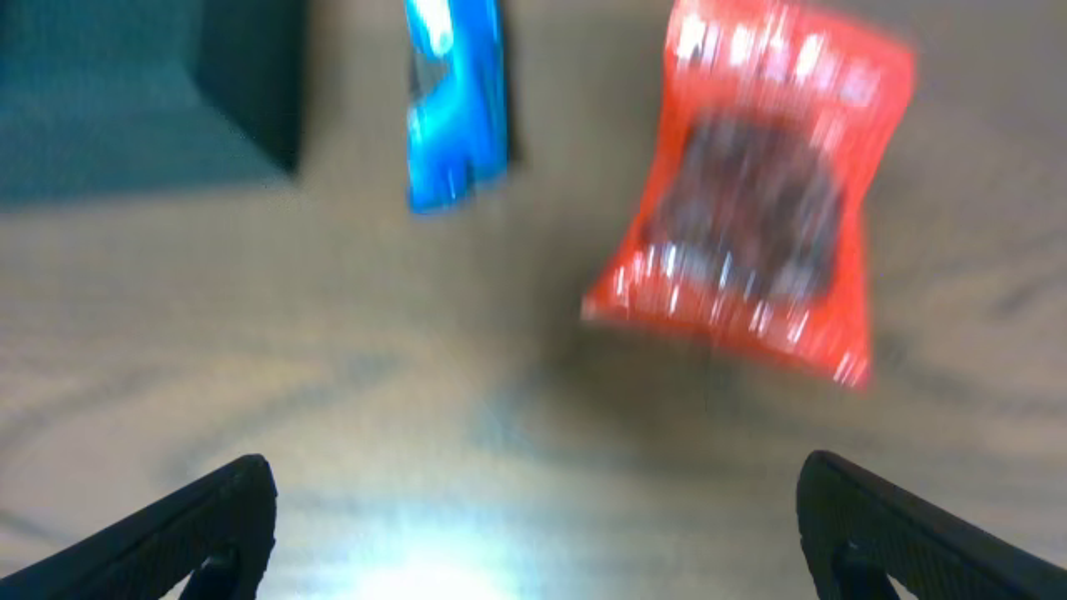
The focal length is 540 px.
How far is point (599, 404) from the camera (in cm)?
22.8
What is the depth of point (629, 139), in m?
0.258
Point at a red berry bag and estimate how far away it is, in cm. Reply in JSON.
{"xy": [736, 269], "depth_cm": 21.0}
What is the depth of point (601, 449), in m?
0.223
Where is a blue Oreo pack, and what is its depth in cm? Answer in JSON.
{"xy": [457, 110], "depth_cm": 22.1}
